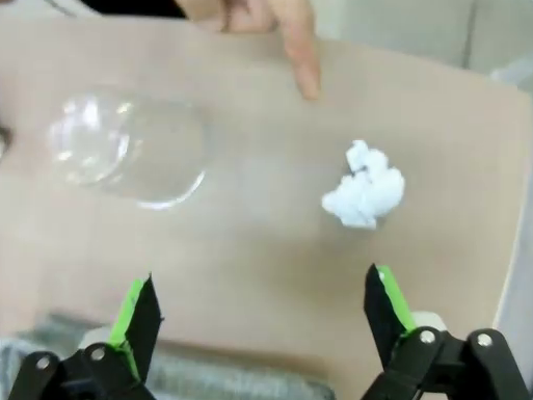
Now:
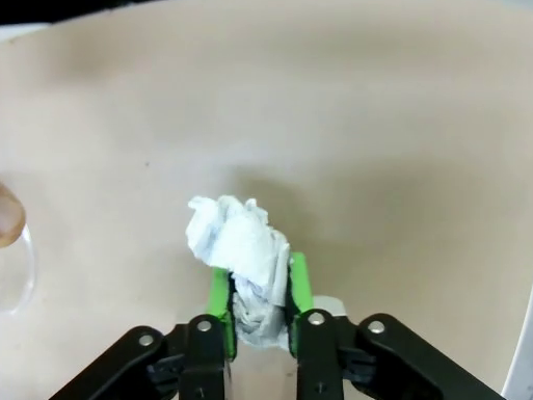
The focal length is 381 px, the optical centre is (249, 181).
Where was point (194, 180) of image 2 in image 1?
[339, 140]
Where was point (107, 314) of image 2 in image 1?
[251, 216]
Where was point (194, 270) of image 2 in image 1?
[324, 194]
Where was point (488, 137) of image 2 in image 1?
[492, 156]
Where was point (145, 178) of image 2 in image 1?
[310, 133]
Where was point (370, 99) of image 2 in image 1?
[436, 121]
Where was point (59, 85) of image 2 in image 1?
[266, 66]
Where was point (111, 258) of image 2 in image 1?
[271, 177]
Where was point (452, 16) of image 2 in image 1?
[483, 89]
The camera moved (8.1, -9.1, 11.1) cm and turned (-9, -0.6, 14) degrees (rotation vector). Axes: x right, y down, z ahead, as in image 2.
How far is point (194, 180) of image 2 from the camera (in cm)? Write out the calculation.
Match in image 1: (339, 140)
Lens distortion: small
With the camera's turn undone = (339, 140) rotated by (9, 0.6, -14) degrees = (326, 56)
Shift in x = 326 - 194 = 132 px
Pixels from centre = 326 - 249 = 77 px
Depth = (focal length · move right - pixels from centre · move ahead) / shift = (381 · 8.1 - 77 · 11.1) / 132 = (3086.1 - 854.7) / 132 = 2231.4 / 132 = 16.9 cm
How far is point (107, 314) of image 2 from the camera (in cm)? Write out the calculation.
Match in image 1: (251, 216)
Lens distortion: too large to triangulate
Depth by eye ≈ 18.4 cm
